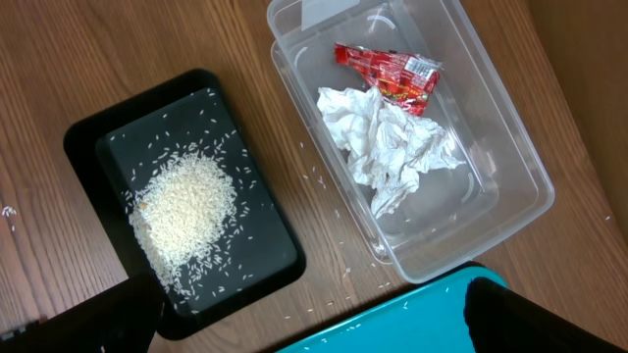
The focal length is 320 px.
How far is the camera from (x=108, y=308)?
0.235 ft

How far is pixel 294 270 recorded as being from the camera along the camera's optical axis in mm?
405

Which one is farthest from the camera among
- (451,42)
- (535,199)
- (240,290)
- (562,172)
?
(562,172)

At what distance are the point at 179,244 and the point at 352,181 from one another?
0.740 feet

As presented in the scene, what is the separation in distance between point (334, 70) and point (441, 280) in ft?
1.015

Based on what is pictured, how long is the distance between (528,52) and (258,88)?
1.249 feet

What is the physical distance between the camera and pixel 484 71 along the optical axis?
340 millimetres

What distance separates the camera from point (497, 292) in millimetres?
81

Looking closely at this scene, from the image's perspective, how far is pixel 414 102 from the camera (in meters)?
0.386

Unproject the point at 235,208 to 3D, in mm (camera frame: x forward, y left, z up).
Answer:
(399, 99, -38)

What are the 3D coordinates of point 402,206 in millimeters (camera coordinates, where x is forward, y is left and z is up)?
(416, -114, -37)

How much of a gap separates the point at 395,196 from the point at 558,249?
0.255 meters

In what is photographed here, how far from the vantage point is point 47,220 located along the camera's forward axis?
38.1 cm

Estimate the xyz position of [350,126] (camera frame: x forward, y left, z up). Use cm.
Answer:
(37.6, -4.2, 6.1)

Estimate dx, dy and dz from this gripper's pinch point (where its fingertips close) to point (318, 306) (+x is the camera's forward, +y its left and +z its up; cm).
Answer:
(31.2, -0.5, -13.1)

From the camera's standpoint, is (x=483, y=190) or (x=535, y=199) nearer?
(x=535, y=199)

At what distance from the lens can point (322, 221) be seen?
41.1 cm

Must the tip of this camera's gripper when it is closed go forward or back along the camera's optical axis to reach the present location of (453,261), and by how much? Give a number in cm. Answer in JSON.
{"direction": "forward", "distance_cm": 21.9}

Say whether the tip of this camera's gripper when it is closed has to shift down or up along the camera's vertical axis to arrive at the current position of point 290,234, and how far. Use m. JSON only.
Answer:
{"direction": "down", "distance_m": 0.039}

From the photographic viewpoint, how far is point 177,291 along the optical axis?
15.37 inches

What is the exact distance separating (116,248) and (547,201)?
0.468 m

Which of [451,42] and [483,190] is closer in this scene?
[451,42]

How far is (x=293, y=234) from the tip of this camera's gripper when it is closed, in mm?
314

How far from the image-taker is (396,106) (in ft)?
1.259

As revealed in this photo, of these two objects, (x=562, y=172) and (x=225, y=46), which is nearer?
(x=225, y=46)

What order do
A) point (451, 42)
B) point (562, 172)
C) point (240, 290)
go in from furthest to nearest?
point (562, 172)
point (240, 290)
point (451, 42)

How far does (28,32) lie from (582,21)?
681 mm
